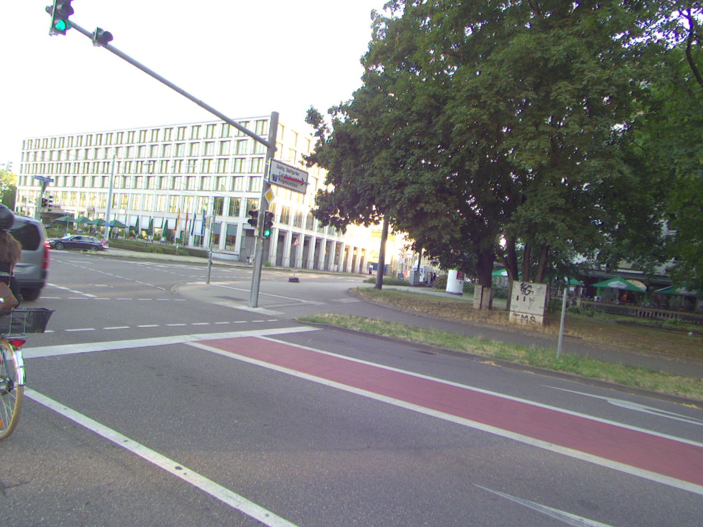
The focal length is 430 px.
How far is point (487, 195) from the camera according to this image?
47.9 feet

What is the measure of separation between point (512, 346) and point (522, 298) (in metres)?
4.51

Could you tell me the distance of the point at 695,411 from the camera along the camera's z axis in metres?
7.79

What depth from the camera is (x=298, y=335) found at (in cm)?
1022

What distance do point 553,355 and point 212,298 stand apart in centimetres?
1137

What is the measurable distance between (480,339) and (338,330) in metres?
4.22

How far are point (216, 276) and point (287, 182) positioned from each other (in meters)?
13.7

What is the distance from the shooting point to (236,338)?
858 cm

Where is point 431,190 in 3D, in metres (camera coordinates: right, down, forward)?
(2.49, -2.18, 13.76)

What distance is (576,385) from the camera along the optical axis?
8678mm

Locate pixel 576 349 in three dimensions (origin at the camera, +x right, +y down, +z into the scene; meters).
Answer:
(6.59, 2.45, 13.04)

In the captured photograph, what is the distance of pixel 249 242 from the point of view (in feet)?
227

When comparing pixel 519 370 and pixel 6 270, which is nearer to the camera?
pixel 6 270

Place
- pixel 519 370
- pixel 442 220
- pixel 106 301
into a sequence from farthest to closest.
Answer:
pixel 442 220, pixel 106 301, pixel 519 370

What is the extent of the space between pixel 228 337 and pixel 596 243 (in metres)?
10.8

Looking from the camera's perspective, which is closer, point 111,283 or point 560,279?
point 111,283

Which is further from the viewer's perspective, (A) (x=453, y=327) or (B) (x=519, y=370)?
(A) (x=453, y=327)

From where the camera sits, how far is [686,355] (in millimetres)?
13396

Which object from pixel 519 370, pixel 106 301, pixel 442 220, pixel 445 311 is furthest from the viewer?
pixel 445 311

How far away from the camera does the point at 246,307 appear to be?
14410mm

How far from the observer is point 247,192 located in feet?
228

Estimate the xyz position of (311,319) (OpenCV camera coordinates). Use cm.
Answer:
(-120, 159, 1283)

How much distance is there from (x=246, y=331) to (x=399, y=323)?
638 cm
